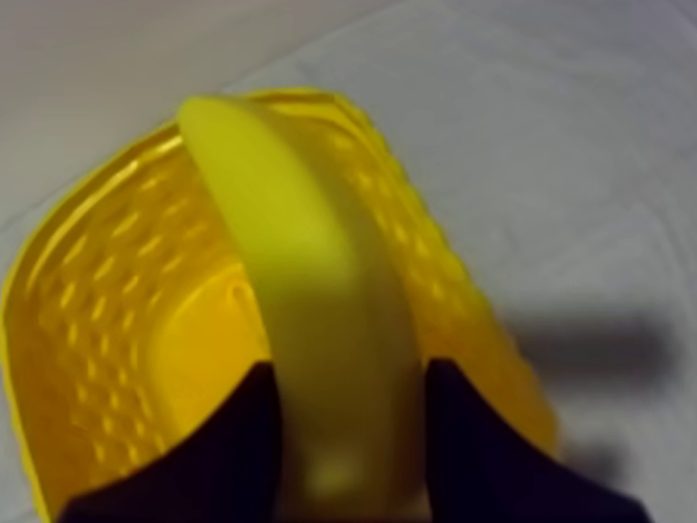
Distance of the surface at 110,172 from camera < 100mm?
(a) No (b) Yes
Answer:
a
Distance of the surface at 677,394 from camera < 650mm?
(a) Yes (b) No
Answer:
a
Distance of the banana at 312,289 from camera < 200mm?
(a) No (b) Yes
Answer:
b
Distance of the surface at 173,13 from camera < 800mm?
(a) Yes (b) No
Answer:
a
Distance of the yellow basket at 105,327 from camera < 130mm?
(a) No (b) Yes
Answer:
a
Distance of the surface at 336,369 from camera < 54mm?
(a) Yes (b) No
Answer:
b
